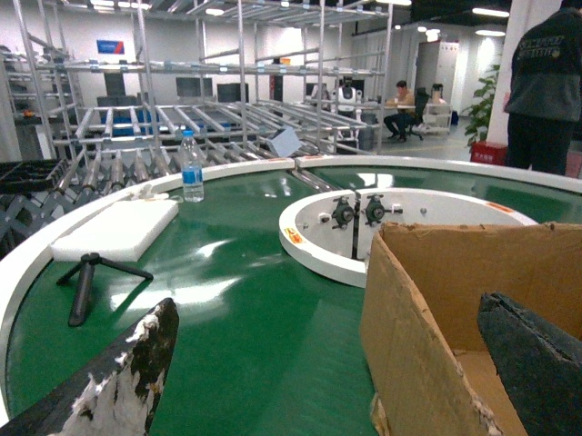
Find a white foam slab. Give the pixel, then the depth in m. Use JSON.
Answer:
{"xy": [118, 229], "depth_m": 0.860}

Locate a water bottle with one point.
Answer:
(191, 166)

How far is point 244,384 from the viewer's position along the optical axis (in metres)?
0.48

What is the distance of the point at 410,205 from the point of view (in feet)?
3.80

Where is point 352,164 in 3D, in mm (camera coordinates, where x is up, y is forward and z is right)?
(274, 1634, 233)

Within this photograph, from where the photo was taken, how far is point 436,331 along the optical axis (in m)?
0.26

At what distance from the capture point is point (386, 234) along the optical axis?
1.455 feet

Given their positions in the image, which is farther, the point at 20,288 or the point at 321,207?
the point at 321,207

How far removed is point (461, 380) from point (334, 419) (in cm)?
25.0

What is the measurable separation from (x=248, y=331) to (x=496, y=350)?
1.682ft

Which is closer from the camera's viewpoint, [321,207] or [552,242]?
[552,242]

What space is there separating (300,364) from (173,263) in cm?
40.1

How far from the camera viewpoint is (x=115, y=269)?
2.262 feet

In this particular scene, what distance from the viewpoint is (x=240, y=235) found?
0.92 m

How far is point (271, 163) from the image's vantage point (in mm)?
1531

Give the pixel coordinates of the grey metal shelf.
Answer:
[227,118]

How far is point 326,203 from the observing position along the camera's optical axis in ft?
3.58

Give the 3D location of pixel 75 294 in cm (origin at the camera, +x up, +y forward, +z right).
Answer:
(-11.5, 61.4, -37.4)

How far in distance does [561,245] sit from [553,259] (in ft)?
0.07

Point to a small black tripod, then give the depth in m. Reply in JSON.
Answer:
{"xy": [87, 282], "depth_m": 0.628}

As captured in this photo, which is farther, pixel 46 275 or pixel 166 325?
pixel 46 275
